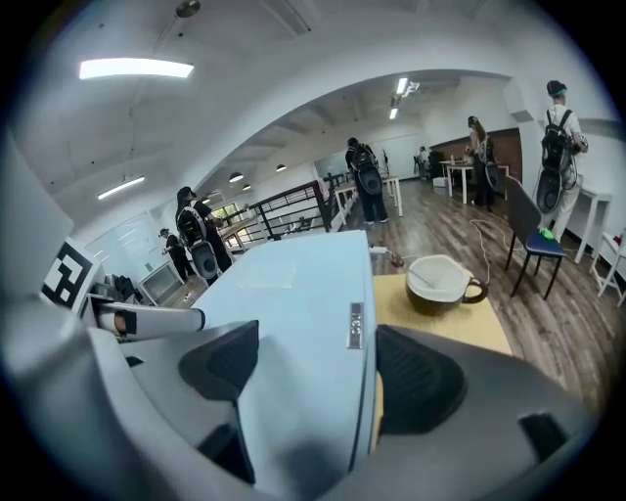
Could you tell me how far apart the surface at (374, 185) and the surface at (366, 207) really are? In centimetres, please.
48.1
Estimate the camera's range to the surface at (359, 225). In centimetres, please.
276.9
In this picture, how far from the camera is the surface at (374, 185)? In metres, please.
2.133
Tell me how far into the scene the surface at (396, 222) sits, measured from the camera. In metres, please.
2.401
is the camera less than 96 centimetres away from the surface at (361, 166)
No.
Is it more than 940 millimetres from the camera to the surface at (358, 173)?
Yes.
